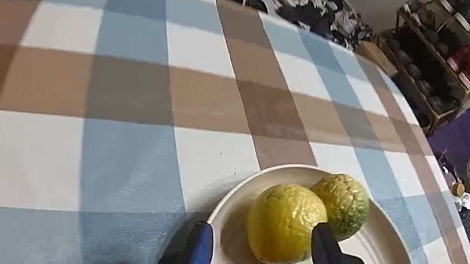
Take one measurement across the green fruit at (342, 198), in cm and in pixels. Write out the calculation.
Actual span ≈ 5.0 cm
Edges: (330, 174), (359, 230)
Span in the image = √((359 − 330)² + (230 − 174)²) = 63 px
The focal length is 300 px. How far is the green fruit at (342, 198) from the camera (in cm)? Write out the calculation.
Distance from the camera = focal length × actual span / span in the image = 300 × 5.0 / 63 = 23.8 cm
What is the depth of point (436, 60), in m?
1.69
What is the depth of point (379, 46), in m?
1.92
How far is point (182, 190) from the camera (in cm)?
21.3
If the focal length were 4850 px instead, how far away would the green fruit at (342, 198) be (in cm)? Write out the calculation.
Distance from the camera = focal length × actual span / span in the image = 4850 × 5.0 / 63 = 384.9 cm
